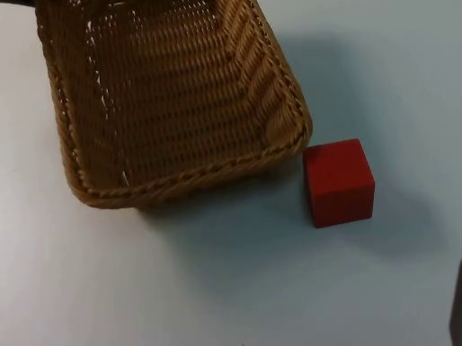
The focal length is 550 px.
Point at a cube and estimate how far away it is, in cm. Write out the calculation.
Location: (340, 184)
Opposite edges: (332, 142), (347, 222)
Size in the image = √((347 − 332)² + (222 − 142)²) = 81 px
Physical size ≈ 6.8 cm
Distance from the camera = focal length × physical size ÷ size in the image = 550 × 6.8 ÷ 81 = 46.2 cm
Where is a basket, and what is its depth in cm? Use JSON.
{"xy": [178, 99], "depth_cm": 55.2}
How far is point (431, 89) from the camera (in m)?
0.565
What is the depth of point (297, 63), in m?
0.607
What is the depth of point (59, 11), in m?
0.546
